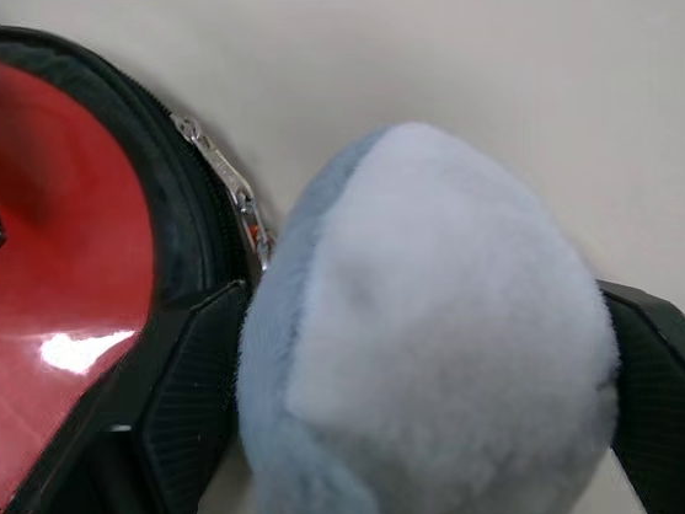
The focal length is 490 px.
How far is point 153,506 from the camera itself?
6.3 cm

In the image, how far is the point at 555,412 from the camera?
0.228 feet

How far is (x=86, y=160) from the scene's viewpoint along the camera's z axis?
12.3cm

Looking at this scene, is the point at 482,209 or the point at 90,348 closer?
the point at 482,209

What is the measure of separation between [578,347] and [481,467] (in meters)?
0.024

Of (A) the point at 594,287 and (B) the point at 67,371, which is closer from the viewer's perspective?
(A) the point at 594,287

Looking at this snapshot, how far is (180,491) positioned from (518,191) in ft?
0.231

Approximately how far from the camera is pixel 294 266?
0.073 meters

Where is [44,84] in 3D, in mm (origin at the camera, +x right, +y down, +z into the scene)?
(-78, -45, 126)

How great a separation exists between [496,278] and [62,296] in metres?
0.101

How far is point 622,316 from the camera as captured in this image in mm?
76

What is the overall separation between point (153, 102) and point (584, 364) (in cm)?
11.6

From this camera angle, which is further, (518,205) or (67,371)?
(67,371)

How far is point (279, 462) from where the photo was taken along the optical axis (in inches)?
2.50

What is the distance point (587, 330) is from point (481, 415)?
2.3 cm

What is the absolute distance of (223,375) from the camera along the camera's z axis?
0.086m

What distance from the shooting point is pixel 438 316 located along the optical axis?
0.067 meters

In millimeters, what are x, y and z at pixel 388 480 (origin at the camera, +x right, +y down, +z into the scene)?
(6, 29, 62)

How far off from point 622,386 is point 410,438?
3.7 centimetres

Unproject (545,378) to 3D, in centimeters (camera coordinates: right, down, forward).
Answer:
(2.9, 1.8, 6.9)

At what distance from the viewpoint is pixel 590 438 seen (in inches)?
2.86
